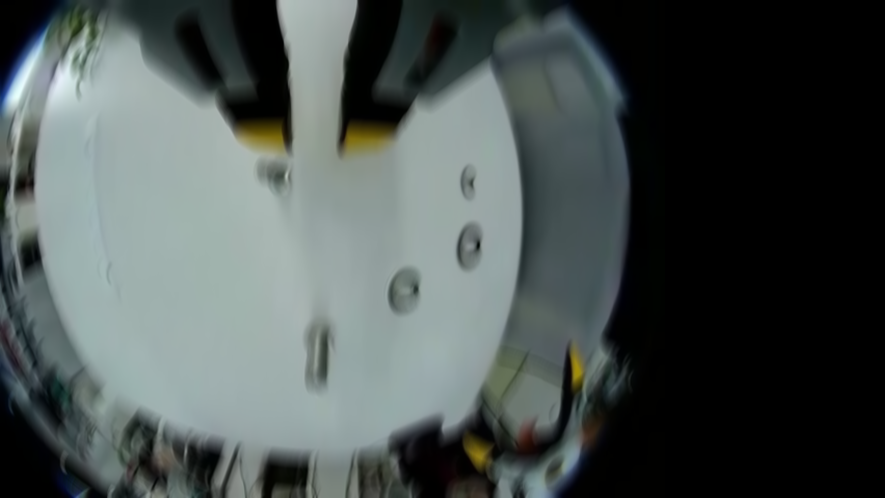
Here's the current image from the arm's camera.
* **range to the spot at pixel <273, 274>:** 20.6 centimeters
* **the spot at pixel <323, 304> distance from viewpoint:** 21.2 centimeters
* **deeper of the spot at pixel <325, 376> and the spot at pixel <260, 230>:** The spot at pixel <260, 230>
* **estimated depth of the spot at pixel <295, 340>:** 22.4 centimeters
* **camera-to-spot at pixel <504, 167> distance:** 17.1 centimeters
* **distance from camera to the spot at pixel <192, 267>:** 20.8 centimeters
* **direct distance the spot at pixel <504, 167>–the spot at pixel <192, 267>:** 35.7 centimeters
